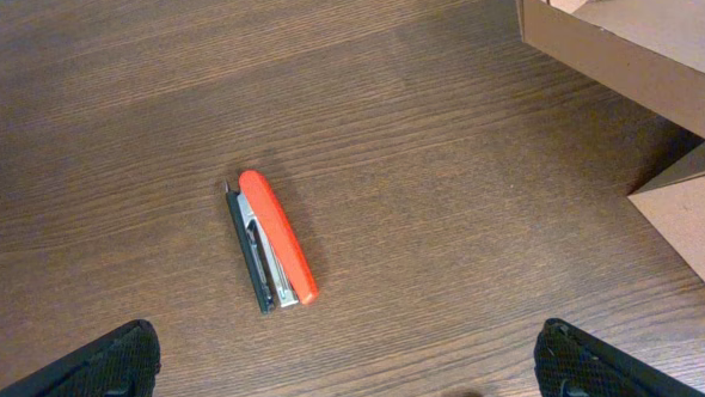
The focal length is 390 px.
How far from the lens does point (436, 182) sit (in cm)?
28.8

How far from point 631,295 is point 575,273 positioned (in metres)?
0.04

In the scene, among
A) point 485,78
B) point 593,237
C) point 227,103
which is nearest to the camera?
point 593,237

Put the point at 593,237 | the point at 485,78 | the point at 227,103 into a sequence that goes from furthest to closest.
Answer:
the point at 227,103, the point at 485,78, the point at 593,237

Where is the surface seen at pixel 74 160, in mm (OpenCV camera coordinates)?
(-240, -32, 330)

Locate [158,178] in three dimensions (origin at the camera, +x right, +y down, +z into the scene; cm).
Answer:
(-16.0, -1.6, 31.7)

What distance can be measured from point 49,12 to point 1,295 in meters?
0.26

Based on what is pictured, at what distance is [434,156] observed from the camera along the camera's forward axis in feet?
0.95

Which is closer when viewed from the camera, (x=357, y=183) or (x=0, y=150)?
(x=357, y=183)

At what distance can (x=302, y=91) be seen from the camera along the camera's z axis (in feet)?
1.03

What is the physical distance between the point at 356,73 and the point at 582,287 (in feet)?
0.74

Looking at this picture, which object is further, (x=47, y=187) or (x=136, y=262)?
(x=47, y=187)

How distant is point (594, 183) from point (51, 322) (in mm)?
430

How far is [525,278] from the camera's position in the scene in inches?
10.59

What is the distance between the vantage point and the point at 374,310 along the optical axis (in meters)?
0.28

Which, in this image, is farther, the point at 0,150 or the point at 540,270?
the point at 0,150

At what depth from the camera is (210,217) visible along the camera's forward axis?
0.31 m

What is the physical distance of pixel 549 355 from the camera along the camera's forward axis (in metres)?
0.09

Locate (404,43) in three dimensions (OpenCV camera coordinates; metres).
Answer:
(0.041, -0.123, 0.309)

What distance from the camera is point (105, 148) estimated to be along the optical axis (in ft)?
1.08

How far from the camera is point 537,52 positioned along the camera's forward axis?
29.4 cm

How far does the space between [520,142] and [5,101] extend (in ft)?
1.47

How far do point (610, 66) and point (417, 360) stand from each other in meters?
0.21
